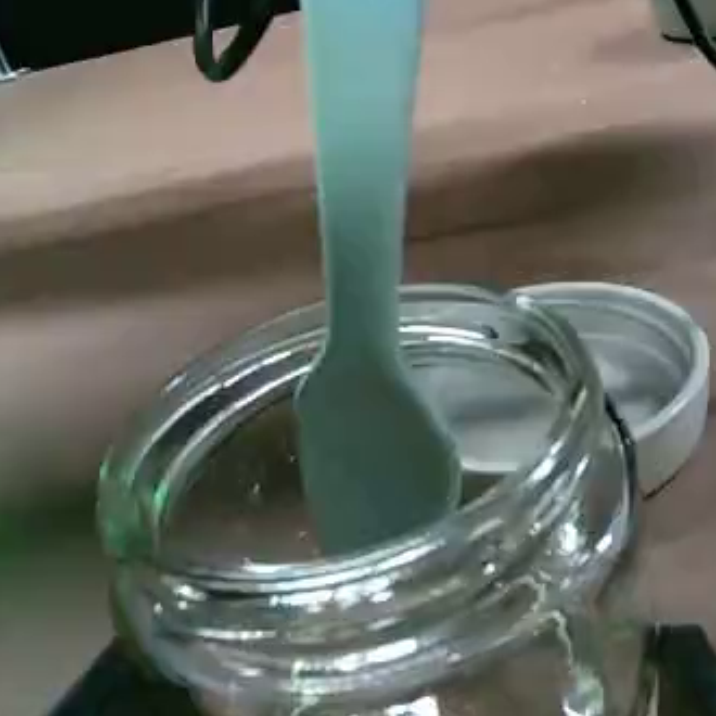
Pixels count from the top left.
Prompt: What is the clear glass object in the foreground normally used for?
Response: Storing food or small items

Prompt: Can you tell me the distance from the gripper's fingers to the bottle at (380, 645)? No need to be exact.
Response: ~48 mm

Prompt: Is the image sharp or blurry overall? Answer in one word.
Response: Blurry

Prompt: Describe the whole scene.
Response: An open clear glass jar is in the foreground, with a pale green spatula-like utensil pointing down into its mouth. A whitish round lid lies just behind the jar to the right. They are in front of a brownish surface crossed by a dark shadow, with some black objects at the edges of the view.

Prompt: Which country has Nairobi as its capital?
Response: Nairobi is the capital of Kenya.

